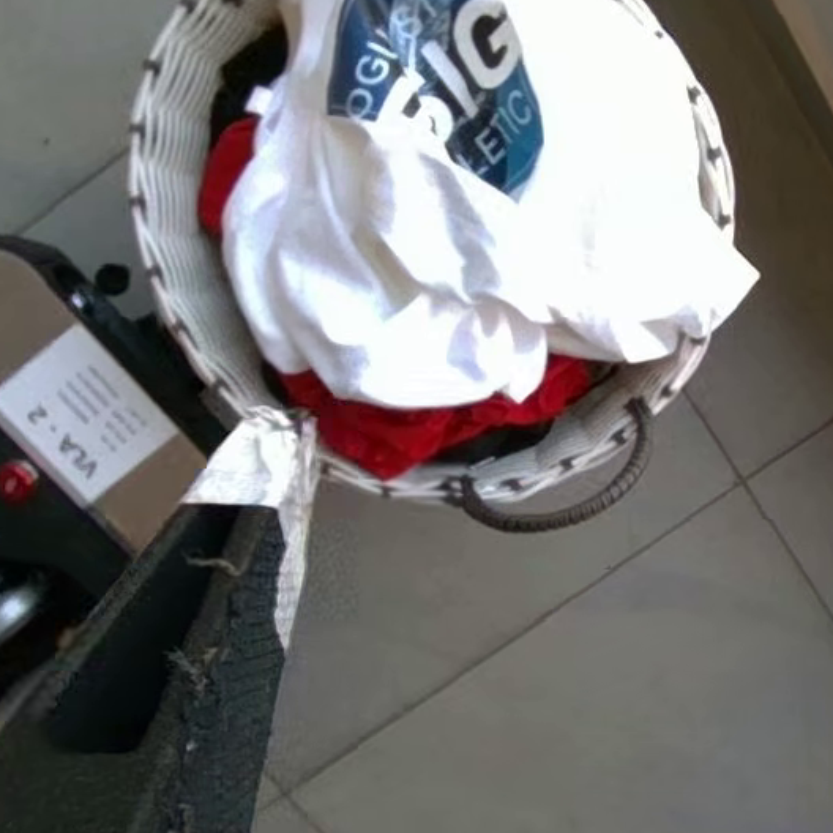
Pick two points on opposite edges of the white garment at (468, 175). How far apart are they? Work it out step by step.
Physical span: about 29.0 cm
Endpoints: (258, 130), (716, 229)
Span in pixels = sqrt((716 - 258)^2 + (229 - 130)^2) = 469 px
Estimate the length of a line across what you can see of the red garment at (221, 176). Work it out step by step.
Physical span: about 8.2 cm
Endpoints: (202, 226), (246, 116)
Span in pixels = sqrt((246 - 202)^2 + (226 - 116)^2) = 118 px
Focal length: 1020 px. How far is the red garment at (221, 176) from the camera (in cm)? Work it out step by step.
Distance from the camera = focal length * physical span / span in pixels = 1020 * 8.2 / 118 = 70.9 cm
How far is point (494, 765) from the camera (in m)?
1.239
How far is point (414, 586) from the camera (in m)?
1.156
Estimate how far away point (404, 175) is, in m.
0.540
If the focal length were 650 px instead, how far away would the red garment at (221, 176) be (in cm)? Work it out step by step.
Distance from the camera = focal length * physical span / span in pixels = 650 * 8.2 / 118 = 45.2 cm
